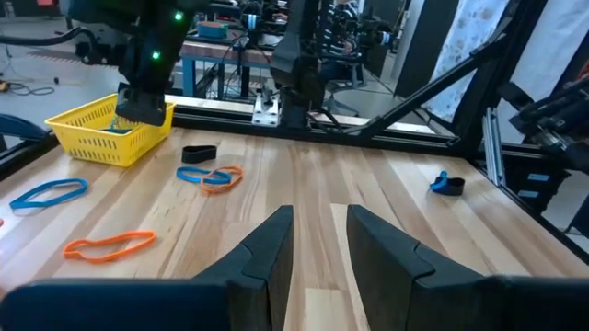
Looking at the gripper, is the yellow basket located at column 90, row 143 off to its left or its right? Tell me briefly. Left, that's it.
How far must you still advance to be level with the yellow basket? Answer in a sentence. It's 11.3 inches.
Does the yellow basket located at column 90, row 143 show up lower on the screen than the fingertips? No.
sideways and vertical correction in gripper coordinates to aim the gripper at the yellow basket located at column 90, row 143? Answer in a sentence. The gripper should go 11.4 inches left and 2.0 inches down.
